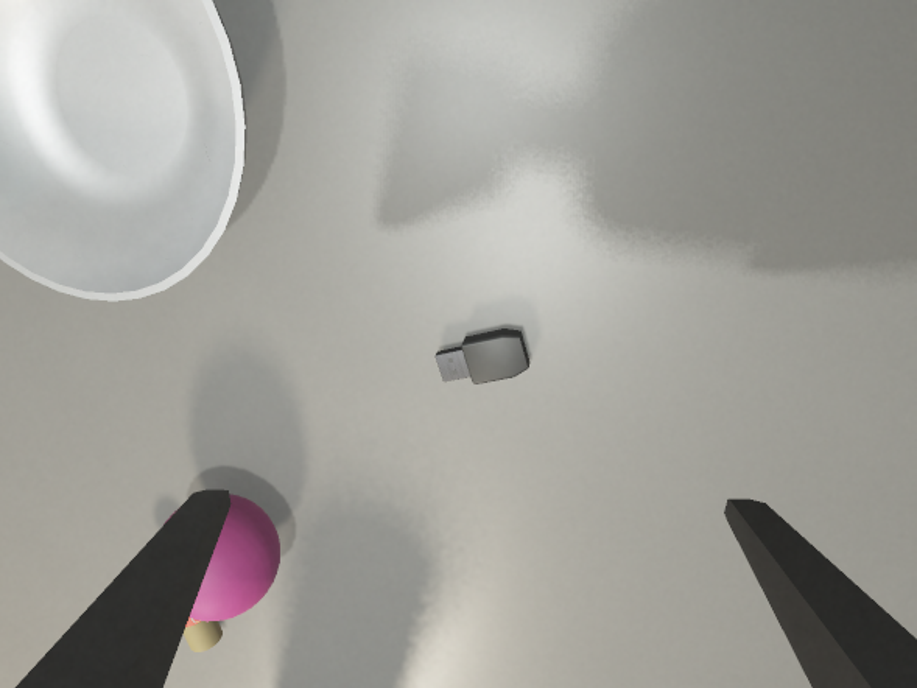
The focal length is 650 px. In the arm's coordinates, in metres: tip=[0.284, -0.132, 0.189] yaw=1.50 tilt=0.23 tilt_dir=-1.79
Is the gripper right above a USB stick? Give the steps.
USB stick: pixel (484, 357)
Going straight down, the gripper lands at: (530, 312)
Offset right in the picture ≈ -0.015 m
Offset up in the picture ≈ -0.016 m
Picture right, in the arm's axes = (cos(yaw), sin(yaw)) = (cos(1.50), sin(1.50)) = (0.071, 0.997)
Picture up, in the arm's axes = (-sin(yaw), cos(yaw)) = (-0.997, 0.071)
Move = offset right * picture right + offset up * picture up = -0.015 * (0.071, 0.997) + (-0.016) * (-0.997, 0.071) = (0.015, -0.016) m
Target = tip + move = (0.284, -0.132) + (0.015, -0.016) = (0.299, -0.148) m
Length of the move = sqrt(0.015^2 + (-0.016)^2) = 0.022 m
Lined up (within 0.02 m)? 0.022 >= 0.02, so no
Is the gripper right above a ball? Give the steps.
Ball: pixel (238, 564)
Going straight down, the gripper lands at: (530, 312)
Offset right in the picture ≈ -0.111 m
Offset up in the picture ≈ -0.109 m
Picture right, in the arm's axes = (cos(yaw), sin(yaw)) = (cos(1.50), sin(1.50)) = (0.071, 0.997)
Picture up, in the arm's axes = (-sin(yaw), cos(yaw)) = (-0.997, 0.071)
Move = offset right * picture right + offset up * picture up = -0.111 * (0.071, 0.997) + (-0.109) * (-0.997, 0.071) = (0.101, -0.118) m
Target = tip + move = (0.284, -0.132) + (0.101, -0.118) = (0.385, -0.250) m
Length of the move = sqrt(0.101^2 + (-0.118)^2) = 0.155 m
Lined up (within 0.02 m)? 0.155 >= 0.02, so no
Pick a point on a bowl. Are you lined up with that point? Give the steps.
Bowl: pixel (84, 136)
Going straight down, the gripper lands at: (530, 312)
Offset right in the picture ≈ -0.178 m
Offset up in the picture ≈ 0.059 m
Picture right, in the arm's axes = (cos(yaw), sin(yaw)) = (cos(1.50), sin(1.50)) = (0.071, 0.997)
Picture up, in the arm's axes = (-sin(yaw), cos(yaw)) = (-0.997, 0.071)
Move = offset right * picture right + offset up * picture up = -0.178 * (0.071, 0.997) + 0.059 * (-0.997, 0.071) = (-0.071, -0.173) m
Target = tip + move = (0.284, -0.132) + (-0.071, -0.173) = (0.213, -0.305) m
Length of the move = sqrt((-0.071)^2 + (-0.173)^2) = 0.187 m
Lined up (within 0.02 m)? 0.187 >= 0.02, so no
